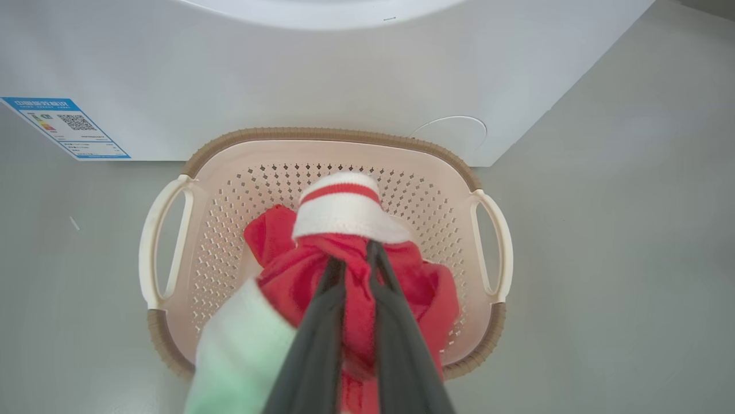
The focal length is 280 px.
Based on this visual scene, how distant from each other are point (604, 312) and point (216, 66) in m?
0.573

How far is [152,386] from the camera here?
28.4cm

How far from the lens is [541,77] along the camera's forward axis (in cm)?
28.3

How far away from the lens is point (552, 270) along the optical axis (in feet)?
1.345

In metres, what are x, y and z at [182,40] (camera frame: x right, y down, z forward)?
(-0.150, -0.131, 0.218)

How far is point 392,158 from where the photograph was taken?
12.36 inches

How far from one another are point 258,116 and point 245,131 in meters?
0.041

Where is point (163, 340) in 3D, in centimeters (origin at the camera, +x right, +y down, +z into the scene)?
(-15.0, 10.1, 19.9)

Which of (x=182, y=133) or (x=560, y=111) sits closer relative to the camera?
(x=182, y=133)

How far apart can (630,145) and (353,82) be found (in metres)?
0.634

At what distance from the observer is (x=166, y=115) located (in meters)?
0.293

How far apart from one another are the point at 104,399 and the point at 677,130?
1.129 metres

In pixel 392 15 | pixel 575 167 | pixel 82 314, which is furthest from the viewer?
pixel 575 167

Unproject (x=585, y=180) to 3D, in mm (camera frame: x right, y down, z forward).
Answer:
(395, -40, 499)

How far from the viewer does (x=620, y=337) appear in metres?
0.380

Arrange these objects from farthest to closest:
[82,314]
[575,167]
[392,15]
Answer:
[575,167] > [82,314] > [392,15]

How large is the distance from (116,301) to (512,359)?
0.484 metres

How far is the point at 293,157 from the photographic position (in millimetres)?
298

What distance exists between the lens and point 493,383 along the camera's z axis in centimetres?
33.3

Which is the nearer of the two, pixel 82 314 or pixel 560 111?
pixel 82 314

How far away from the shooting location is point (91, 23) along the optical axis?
19.5cm

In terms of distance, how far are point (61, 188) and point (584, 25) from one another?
2.055 feet

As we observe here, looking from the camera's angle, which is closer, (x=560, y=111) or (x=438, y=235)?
(x=438, y=235)
